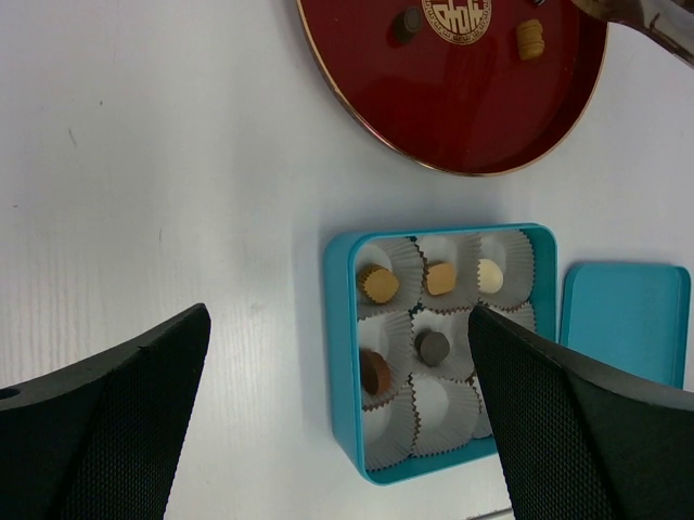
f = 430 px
* **the lid fingertip range:** 436 mm
* **jaw tips to the gold round emblem forward along the gripper's axis:** 305 mm
* **the red plate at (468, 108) lateral side relative to the gripper:** Right
* **the red plate along-axis distance ahead of gripper:** 254 mm
* **lateral gap from the jaws to the gold round emblem:** 101 mm to the right
